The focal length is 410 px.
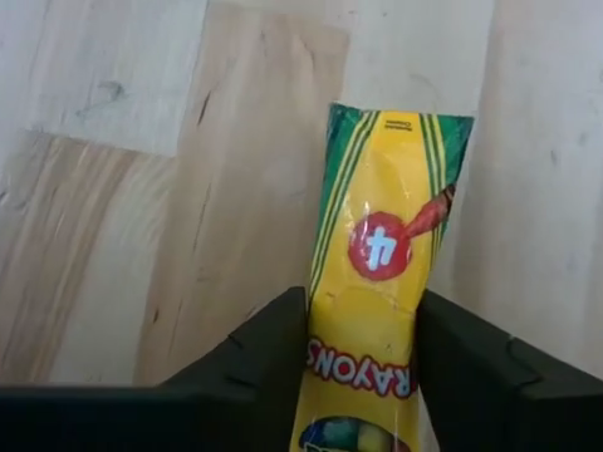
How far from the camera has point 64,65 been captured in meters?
0.115

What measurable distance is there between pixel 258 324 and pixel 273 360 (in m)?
0.015

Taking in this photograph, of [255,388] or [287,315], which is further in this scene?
[287,315]

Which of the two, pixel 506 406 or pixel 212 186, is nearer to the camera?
pixel 506 406

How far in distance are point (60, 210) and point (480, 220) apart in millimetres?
122

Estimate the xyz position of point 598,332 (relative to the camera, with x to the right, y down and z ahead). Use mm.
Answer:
(97, 35, 126)

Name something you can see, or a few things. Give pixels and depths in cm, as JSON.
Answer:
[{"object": "yellow crayon packet", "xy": [387, 214], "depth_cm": 9.0}]

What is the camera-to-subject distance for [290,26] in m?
0.121

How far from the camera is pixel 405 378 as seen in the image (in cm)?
8.9

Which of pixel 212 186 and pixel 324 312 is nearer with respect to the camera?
pixel 324 312

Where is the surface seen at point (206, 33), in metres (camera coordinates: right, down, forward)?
(-0.027, -0.056, 0.119)

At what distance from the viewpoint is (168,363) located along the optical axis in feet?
0.375

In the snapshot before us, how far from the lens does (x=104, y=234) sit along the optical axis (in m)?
0.114

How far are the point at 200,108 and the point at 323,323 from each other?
7.0cm

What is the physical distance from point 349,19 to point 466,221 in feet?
0.235

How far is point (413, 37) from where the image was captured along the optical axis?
0.125 m

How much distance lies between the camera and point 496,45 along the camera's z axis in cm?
12.7

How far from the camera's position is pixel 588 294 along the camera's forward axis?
127 millimetres
